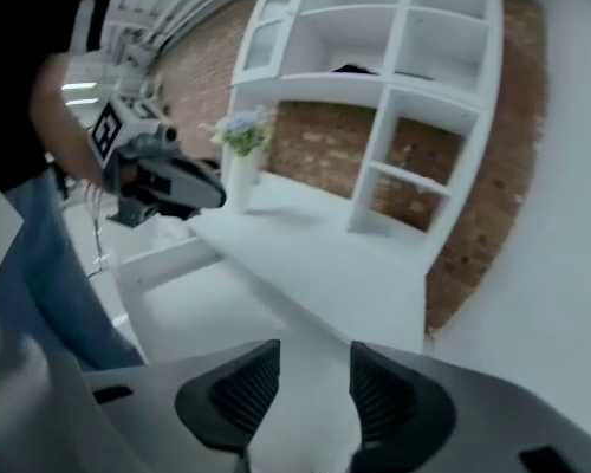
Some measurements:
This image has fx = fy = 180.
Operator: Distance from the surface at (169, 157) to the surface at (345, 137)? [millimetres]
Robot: 797 millimetres
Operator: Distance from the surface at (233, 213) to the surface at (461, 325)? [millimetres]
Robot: 995 millimetres
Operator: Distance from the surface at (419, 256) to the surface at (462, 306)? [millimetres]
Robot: 424 millimetres
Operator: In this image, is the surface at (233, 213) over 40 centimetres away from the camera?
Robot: yes
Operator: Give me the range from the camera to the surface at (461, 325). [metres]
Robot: 0.504 metres
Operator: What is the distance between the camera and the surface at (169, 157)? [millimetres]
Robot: 202 millimetres
